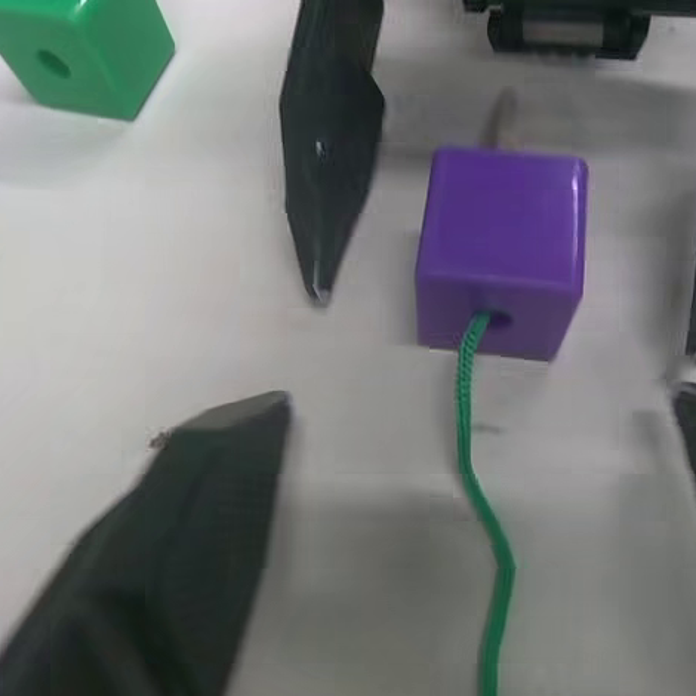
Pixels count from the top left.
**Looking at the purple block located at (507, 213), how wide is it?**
2.7 cm

